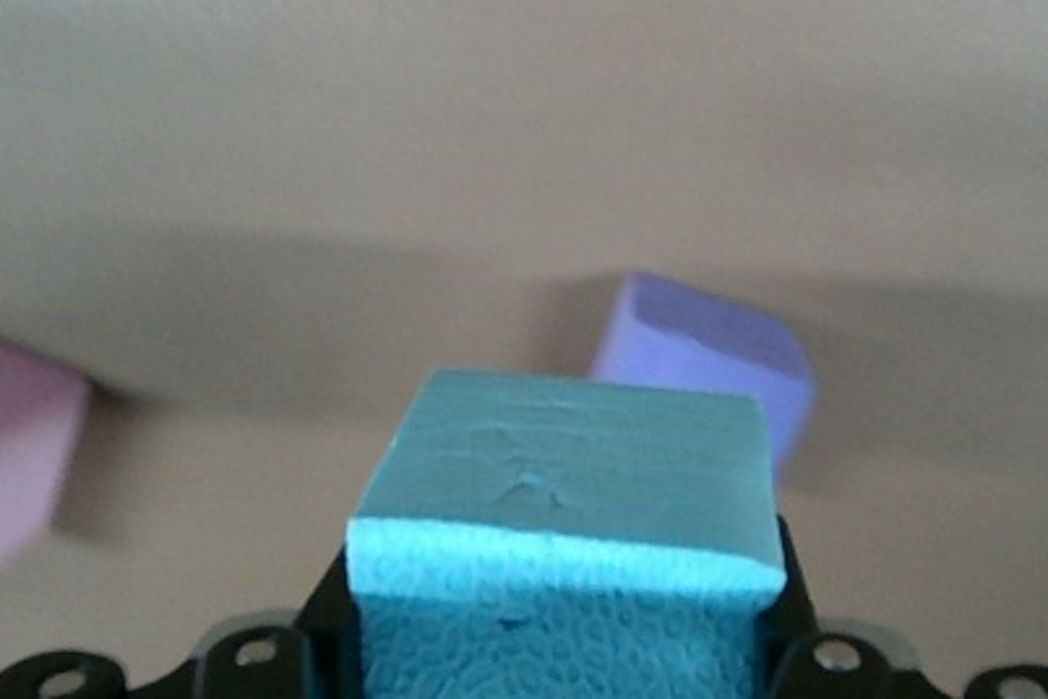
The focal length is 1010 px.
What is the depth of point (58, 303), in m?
0.36
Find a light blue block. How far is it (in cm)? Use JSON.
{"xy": [567, 567], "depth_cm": 12.8}
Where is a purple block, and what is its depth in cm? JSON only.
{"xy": [676, 335], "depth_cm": 30.0}
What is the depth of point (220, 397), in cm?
36.3
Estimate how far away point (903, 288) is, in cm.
35.4
